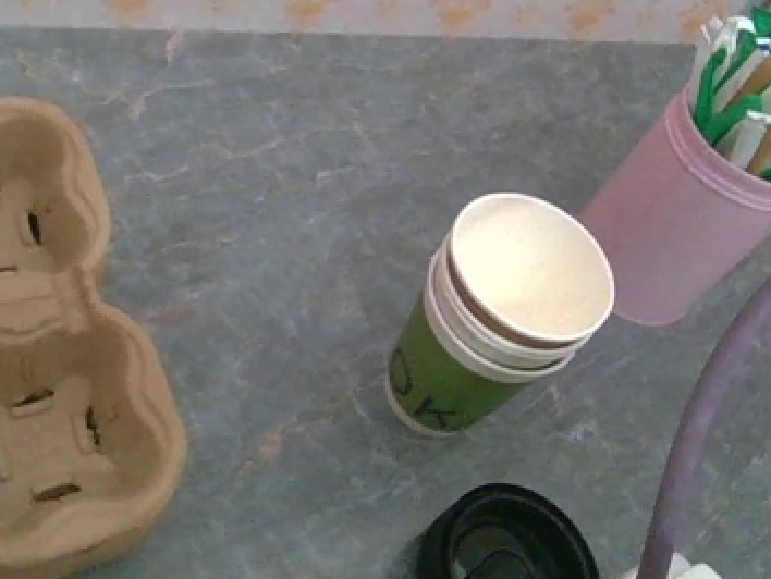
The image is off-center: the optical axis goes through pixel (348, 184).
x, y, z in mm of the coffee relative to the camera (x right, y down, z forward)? (62, 83, 423)
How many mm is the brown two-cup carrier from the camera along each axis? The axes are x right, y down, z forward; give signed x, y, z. (-149, 77, 379)
